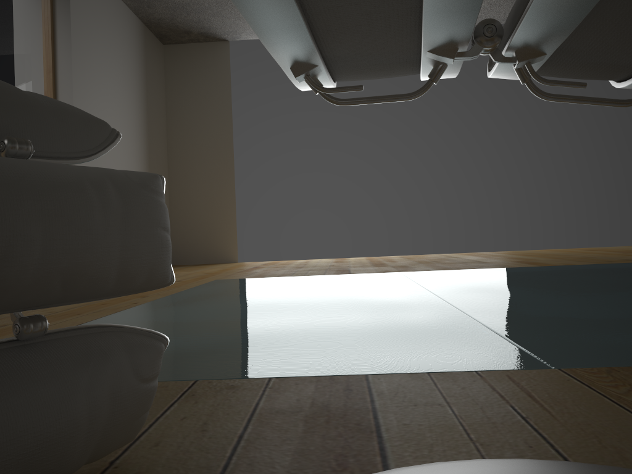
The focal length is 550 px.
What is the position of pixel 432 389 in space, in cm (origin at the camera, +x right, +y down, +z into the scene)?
(17, 24, 78)

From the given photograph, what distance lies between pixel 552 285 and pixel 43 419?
2038 millimetres

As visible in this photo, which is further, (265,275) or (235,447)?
(265,275)

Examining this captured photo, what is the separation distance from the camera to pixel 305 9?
313 mm

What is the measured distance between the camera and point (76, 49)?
159 inches

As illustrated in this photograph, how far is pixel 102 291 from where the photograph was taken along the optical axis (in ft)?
1.63

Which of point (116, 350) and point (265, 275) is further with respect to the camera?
point (265, 275)

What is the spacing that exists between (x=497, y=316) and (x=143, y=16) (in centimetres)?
497

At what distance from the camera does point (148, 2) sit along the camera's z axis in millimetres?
4997

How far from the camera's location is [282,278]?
3.16m

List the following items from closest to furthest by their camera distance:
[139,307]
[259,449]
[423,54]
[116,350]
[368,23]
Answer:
[368,23], [423,54], [116,350], [259,449], [139,307]

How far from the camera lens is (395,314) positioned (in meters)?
1.53

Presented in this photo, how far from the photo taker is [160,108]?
589 cm

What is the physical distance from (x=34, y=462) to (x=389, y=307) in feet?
4.36

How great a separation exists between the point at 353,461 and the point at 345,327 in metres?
0.81

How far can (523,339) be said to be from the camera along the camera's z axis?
110cm

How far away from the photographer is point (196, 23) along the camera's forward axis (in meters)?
5.54

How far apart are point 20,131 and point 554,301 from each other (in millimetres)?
1553

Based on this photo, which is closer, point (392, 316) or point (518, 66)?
point (518, 66)

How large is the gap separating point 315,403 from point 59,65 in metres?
3.96

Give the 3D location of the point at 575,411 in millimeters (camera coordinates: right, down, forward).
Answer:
(312, 230, 658)

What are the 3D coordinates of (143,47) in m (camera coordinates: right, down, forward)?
(-1.72, -1.72, 5.44)

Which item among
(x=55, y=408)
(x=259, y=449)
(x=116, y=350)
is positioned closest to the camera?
(x=55, y=408)
